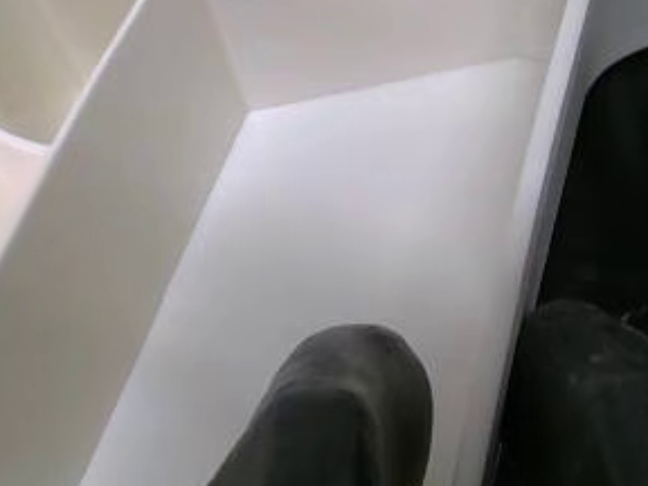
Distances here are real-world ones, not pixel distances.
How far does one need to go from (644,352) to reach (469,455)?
18mm

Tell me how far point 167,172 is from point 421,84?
4.7cm

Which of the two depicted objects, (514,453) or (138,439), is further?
(138,439)

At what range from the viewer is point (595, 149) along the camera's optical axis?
0.470ft

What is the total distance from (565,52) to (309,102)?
0.197ft

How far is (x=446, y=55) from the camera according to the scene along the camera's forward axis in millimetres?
156

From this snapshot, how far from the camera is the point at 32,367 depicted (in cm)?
12.4

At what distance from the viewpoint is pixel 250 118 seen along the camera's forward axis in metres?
0.17

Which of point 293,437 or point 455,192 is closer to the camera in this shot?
point 293,437

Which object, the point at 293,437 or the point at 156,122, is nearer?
the point at 293,437

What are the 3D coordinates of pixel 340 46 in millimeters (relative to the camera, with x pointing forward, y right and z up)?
(160, 3, 34)

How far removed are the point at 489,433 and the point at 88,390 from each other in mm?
70

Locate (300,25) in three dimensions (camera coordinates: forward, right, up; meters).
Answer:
(0.159, -0.004, 0.037)

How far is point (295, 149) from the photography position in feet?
0.53

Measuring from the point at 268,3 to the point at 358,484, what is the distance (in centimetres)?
11.0

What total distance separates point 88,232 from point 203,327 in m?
0.02

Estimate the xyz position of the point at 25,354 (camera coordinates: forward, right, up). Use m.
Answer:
(0.122, -0.039, -0.015)

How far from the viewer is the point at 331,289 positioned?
0.461 ft

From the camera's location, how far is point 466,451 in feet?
0.27

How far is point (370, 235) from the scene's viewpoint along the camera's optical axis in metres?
0.14

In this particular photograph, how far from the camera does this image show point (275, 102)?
0.558 ft
